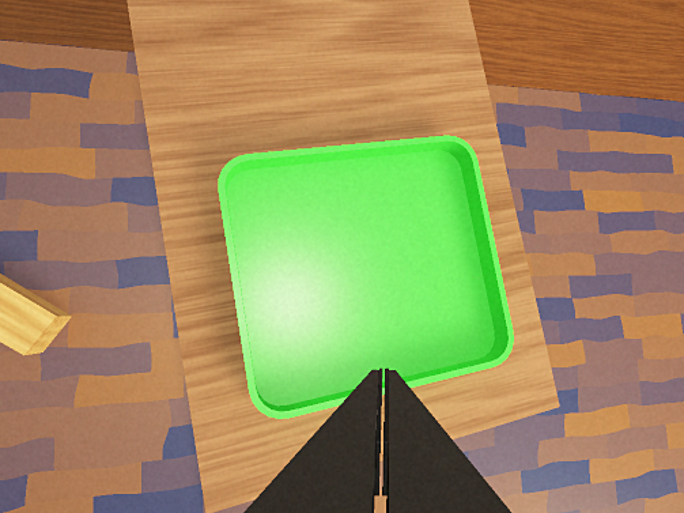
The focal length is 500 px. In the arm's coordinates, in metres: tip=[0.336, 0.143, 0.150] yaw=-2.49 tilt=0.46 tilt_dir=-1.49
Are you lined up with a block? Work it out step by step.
Block: pixel (6, 308)
Where the gripper would land: (309, 349)
Offset right in the image ≈ -0.182 m
Offset up in the image ≈ 0.024 m
Image right, in the arm's axes = (cos(yaw), sin(yaw)) = (cos(-2.49), sin(-2.49)) = (-0.795, -0.606)
Image up, in the arm's axes = (-sin(yaw), cos(yaw)) = (0.606, -0.795)
Move = offset right × image right + offset up × image up = -0.182 × (-0.795, -0.606) + 0.024 × (0.606, -0.795) = (0.159, 0.091) m
Goal = tip + move = (0.336, 0.143) + (0.159, 0.091) = (0.495, 0.234) m
Distance to move = √(0.159² + 0.091²) = 0.183 m
Lined up (within 0.02 m)? 0.183 ≥ 0.02, so no
